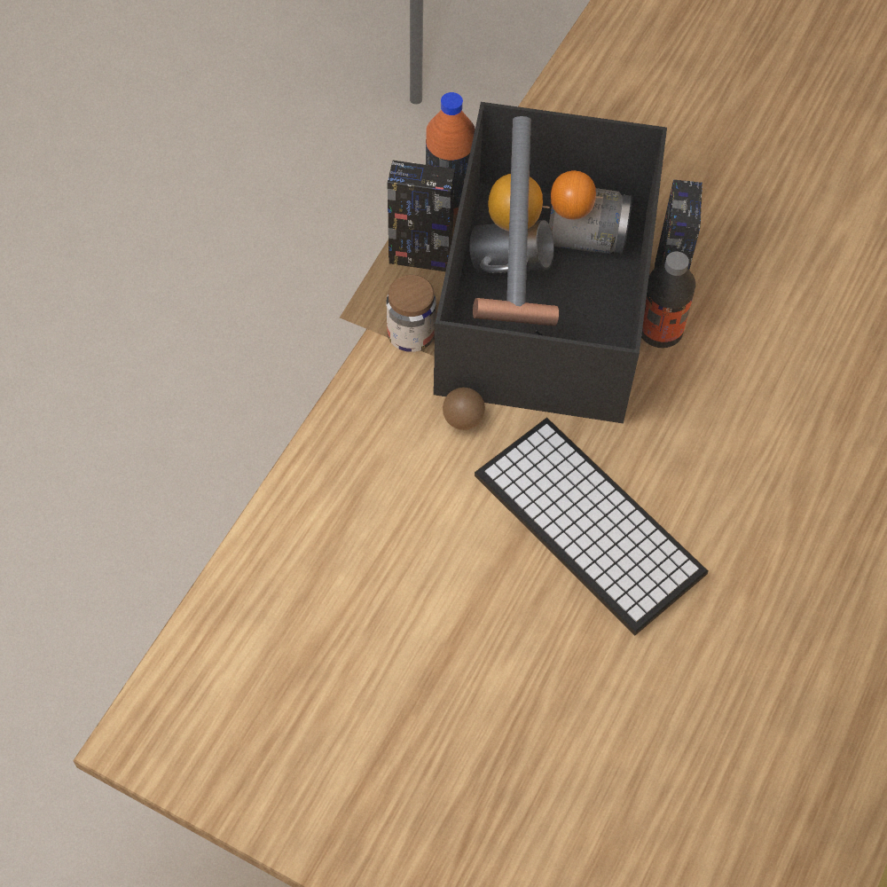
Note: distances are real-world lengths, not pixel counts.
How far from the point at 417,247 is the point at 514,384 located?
0.266 metres

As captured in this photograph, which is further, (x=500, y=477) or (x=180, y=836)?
(x=180, y=836)

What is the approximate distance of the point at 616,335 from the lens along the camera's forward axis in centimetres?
216.7

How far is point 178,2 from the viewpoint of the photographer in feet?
11.655

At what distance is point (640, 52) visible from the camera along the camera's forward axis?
244.4 cm

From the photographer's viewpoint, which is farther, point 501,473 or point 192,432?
point 192,432

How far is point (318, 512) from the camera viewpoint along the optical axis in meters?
2.021

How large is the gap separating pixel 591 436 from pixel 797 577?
32.8cm

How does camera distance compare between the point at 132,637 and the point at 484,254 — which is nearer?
the point at 484,254

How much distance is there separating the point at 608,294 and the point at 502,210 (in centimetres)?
21.7

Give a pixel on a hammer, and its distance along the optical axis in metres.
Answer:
(517, 244), 2.045 metres

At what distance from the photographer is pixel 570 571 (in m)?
1.981

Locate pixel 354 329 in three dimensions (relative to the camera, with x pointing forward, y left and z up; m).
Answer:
(3.103, 0.178, 0.227)

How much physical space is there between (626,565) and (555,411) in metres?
0.249

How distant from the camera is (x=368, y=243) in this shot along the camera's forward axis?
10.540 feet

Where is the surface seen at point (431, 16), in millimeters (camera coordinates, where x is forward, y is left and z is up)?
(3545, 27, 973)

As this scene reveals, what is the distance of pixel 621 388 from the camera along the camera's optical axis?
2.024 metres

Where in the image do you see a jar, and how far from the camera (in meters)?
(411, 313), 2.069 meters

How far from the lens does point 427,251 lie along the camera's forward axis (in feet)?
7.171
